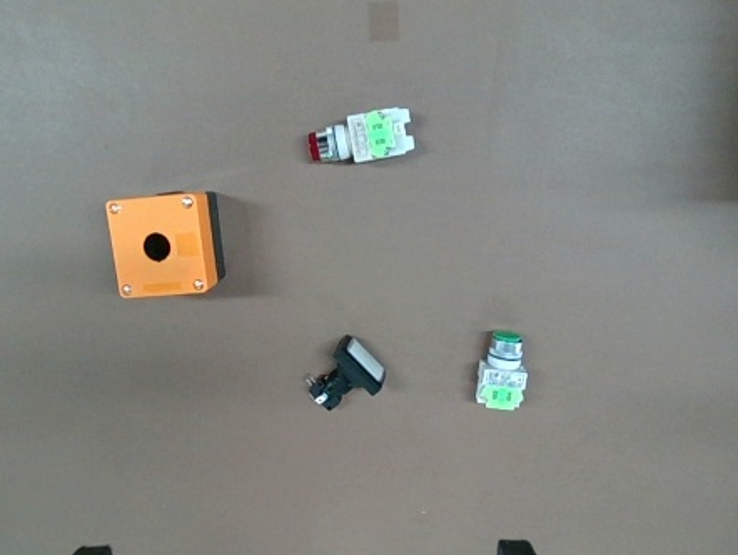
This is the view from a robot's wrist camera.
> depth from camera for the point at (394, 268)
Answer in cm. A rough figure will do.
56 cm
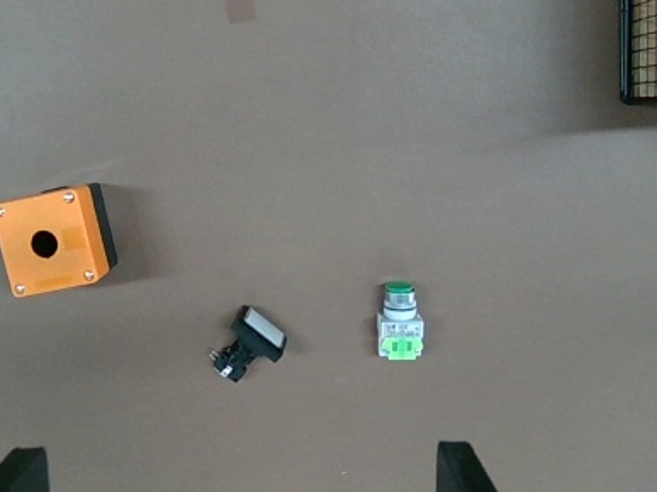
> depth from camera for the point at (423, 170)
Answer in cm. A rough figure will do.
58 cm
